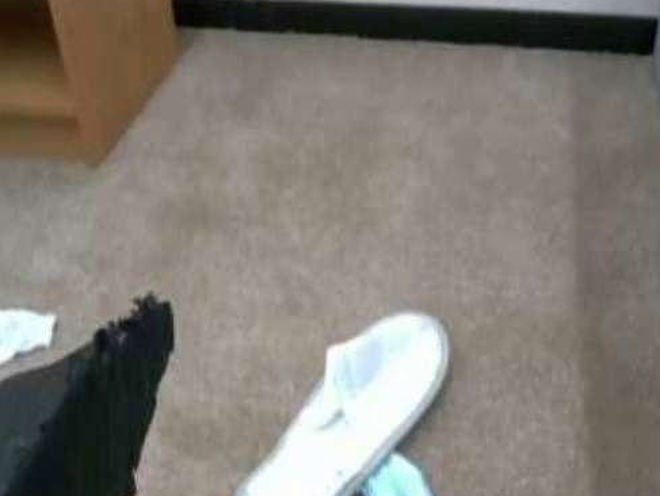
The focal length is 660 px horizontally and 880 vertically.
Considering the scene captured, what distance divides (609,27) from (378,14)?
1.310 ft

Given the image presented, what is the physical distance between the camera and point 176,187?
37.05 inches

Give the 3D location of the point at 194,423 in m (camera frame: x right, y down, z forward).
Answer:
(-0.130, 0.129, 0.647)

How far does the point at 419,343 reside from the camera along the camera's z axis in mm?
647

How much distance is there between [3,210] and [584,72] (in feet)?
2.944

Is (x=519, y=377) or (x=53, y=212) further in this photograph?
(x=53, y=212)

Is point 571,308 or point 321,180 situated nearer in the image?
point 571,308

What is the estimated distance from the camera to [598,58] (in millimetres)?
1127

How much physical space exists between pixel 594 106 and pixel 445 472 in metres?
0.625

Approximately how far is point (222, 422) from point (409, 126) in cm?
50.4

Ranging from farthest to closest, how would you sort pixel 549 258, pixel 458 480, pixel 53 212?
pixel 53 212, pixel 549 258, pixel 458 480

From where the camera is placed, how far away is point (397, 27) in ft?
3.959

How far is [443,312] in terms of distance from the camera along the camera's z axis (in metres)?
0.728

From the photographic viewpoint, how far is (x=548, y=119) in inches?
39.47

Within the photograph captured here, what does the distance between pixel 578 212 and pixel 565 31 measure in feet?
1.314

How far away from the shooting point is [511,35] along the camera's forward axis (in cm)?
116.6

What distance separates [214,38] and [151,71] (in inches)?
6.65

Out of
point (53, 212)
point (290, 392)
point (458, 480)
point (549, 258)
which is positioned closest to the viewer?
point (458, 480)

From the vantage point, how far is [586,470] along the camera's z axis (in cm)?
56.6

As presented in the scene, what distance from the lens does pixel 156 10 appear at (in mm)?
1153

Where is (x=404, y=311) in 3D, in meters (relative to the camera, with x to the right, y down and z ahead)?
(0.085, 0.054, 0.732)

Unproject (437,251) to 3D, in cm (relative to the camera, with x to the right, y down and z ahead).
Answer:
(13.2, 0.4, 80.1)

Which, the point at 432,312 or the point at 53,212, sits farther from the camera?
the point at 53,212
